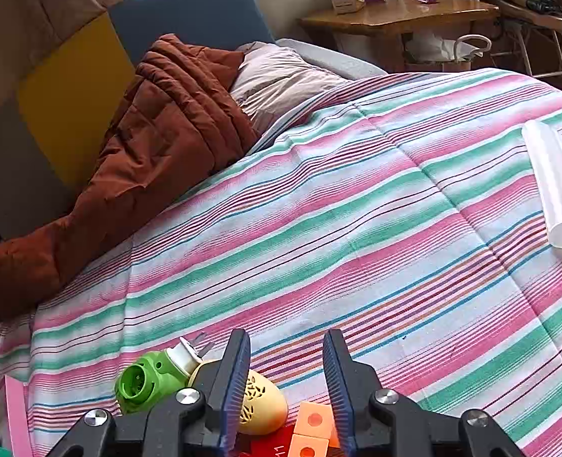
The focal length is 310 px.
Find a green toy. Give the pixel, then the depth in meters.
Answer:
(142, 385), 0.185 meters

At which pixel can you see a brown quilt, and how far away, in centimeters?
(152, 146), 38.0 centimeters

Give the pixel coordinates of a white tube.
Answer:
[558, 186]

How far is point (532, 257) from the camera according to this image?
0.17 metres

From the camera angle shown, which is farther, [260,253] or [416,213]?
[260,253]

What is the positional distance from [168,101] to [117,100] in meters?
0.46

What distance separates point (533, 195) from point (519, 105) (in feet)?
0.58

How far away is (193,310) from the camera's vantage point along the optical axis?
0.839 feet

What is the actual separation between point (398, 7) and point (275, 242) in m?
0.89

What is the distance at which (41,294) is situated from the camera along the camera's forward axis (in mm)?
335

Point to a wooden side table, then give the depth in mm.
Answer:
(397, 16), 627 mm

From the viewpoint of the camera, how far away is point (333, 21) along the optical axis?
28.99 inches

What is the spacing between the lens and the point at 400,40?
646mm

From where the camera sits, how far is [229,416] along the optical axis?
0.07 m

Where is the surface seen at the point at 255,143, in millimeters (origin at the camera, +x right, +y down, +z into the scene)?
(-36, -119, 418)

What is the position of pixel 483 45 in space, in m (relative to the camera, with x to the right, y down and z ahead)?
(0.574, -0.546, 0.629)

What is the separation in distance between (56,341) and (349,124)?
1.477 ft

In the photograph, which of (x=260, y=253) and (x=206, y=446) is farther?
(x=260, y=253)

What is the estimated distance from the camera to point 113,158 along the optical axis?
37.9 centimetres

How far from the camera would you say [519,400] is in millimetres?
121

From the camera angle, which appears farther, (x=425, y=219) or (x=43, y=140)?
(x=43, y=140)
